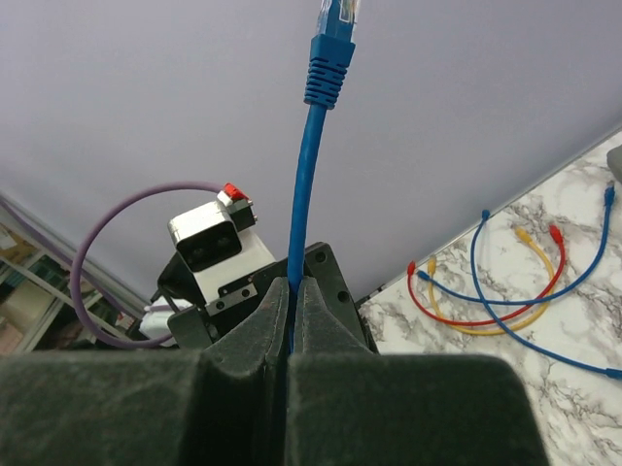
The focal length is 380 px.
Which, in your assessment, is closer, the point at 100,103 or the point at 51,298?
the point at 100,103

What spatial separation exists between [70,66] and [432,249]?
70.9 centimetres

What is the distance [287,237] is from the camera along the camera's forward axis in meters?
0.736

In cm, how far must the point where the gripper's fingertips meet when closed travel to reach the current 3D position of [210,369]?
10.9

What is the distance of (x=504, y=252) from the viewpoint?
650mm

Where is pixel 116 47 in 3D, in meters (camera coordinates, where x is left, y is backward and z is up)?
(0.286, -0.546, 0.272)

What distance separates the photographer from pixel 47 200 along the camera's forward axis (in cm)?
63.7

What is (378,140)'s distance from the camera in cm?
67.3

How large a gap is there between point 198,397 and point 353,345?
50mm

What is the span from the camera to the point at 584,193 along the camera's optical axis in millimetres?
631

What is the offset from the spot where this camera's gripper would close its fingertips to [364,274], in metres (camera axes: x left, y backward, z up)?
(-0.114, -0.658, -0.063)

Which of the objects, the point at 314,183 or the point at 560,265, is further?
the point at 314,183

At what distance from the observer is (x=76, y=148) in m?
0.604

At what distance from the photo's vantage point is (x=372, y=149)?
0.679m

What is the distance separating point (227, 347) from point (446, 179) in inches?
28.13

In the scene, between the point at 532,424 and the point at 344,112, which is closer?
the point at 532,424

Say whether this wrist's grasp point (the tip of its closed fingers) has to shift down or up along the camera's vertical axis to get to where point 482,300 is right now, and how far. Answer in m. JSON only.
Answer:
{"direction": "down", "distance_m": 0.081}

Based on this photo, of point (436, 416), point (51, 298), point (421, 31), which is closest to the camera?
point (436, 416)

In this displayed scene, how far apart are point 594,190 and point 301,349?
72.1 centimetres

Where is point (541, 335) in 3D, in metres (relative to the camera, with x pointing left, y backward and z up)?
(-0.312, -0.517, -0.137)

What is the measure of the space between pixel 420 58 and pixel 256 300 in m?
0.526

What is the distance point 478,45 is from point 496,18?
0.044 metres

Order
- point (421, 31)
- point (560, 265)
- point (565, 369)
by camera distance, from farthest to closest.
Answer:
point (421, 31)
point (560, 265)
point (565, 369)

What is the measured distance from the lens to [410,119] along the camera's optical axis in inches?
26.11

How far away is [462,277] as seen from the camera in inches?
26.41

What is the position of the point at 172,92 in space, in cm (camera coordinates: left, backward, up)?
(21.8, -58.6, 22.0)

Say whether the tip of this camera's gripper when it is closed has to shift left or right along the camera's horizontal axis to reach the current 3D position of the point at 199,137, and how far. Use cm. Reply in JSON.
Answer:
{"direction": "left", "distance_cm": 18.1}
